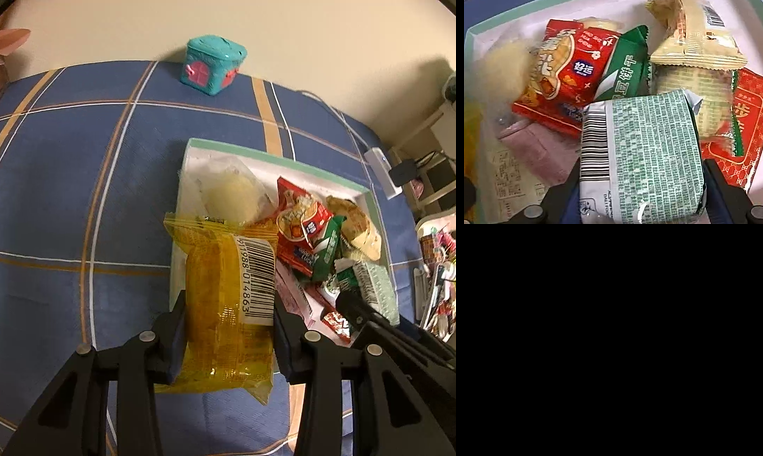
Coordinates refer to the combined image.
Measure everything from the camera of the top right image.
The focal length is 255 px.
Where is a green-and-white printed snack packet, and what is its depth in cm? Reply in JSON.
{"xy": [646, 157], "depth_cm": 10.0}
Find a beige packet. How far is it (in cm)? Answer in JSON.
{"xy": [693, 36], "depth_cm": 15.9}
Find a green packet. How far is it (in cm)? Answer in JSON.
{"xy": [626, 68], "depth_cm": 17.5}
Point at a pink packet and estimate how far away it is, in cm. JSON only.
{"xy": [539, 151], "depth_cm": 16.1}
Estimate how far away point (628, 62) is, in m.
0.177
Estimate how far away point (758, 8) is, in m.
0.216
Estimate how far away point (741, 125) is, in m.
0.190
